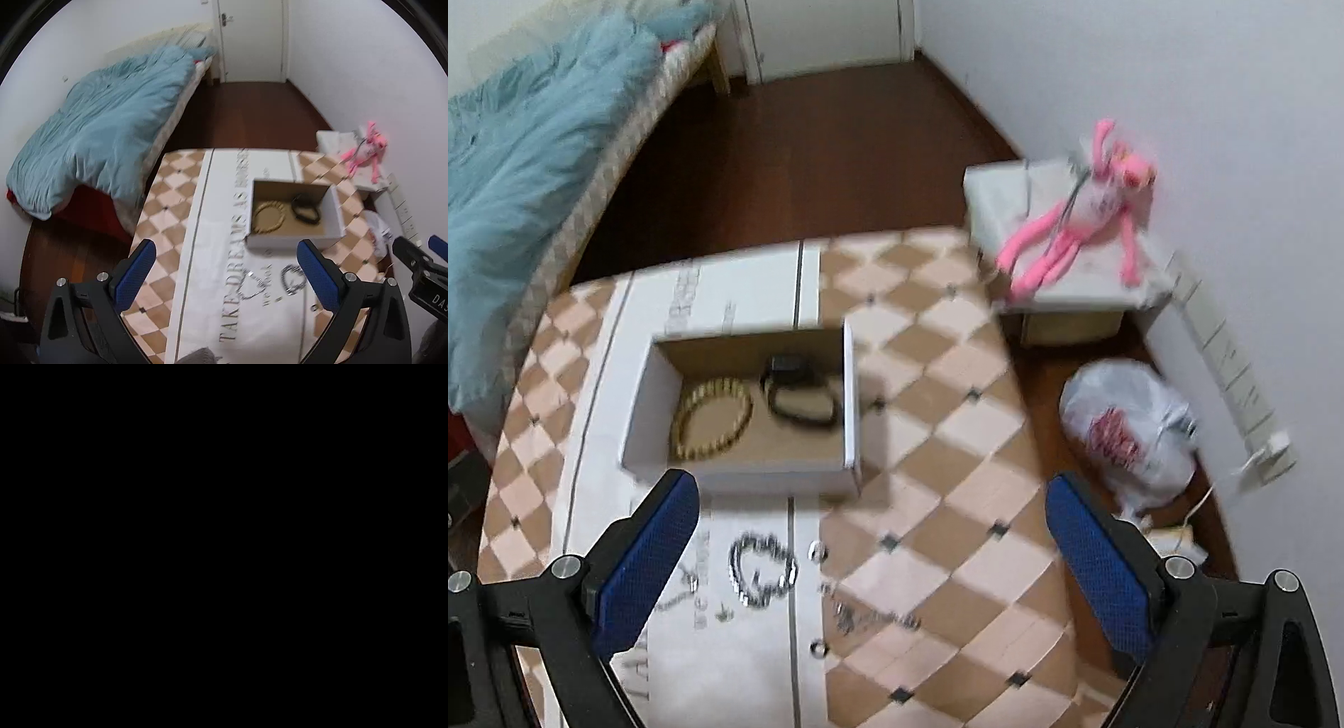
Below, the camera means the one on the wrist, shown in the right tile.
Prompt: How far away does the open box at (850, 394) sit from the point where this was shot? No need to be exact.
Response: 12 in

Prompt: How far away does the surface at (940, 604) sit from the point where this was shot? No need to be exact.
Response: 11 in

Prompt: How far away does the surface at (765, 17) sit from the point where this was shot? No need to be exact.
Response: 64 in

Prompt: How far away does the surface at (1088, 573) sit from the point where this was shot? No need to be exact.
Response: 3 in

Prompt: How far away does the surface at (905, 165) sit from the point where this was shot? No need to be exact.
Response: 54 in

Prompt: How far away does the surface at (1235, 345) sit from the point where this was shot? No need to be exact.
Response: 22 in

